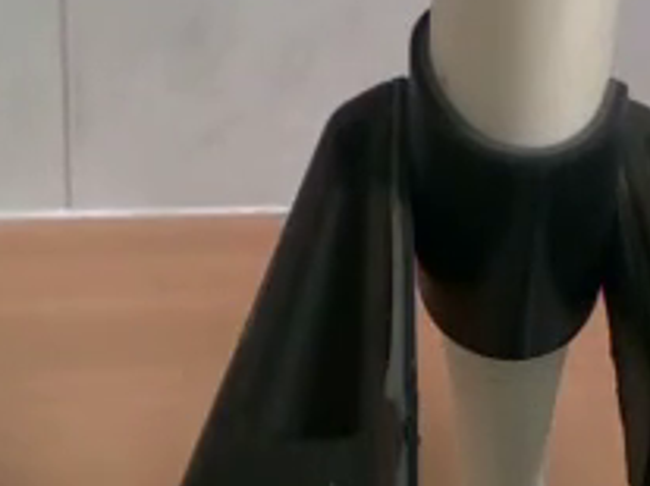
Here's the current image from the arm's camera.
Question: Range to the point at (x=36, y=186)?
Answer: About 74.8 centimeters.

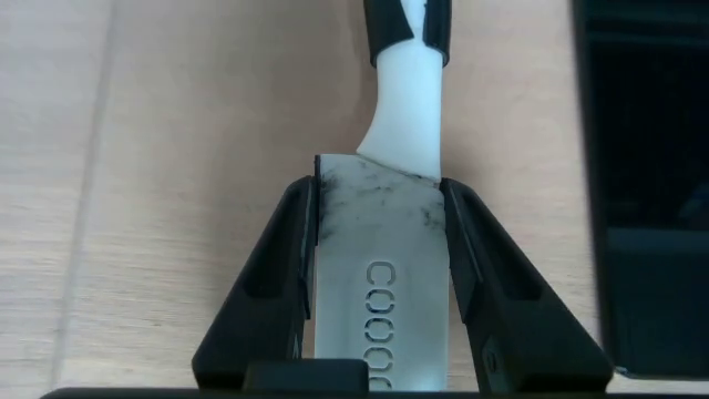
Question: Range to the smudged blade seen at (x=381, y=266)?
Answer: About 11.6 centimeters.

